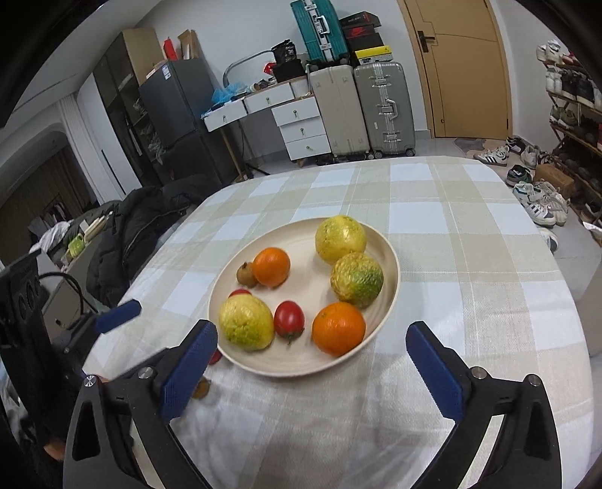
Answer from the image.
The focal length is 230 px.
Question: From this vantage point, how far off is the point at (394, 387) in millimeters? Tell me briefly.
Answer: I'd estimate 149 mm.

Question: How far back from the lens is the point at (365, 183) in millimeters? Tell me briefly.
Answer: 391 mm from the camera.

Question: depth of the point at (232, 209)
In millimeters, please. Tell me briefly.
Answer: 474 mm, roughly.

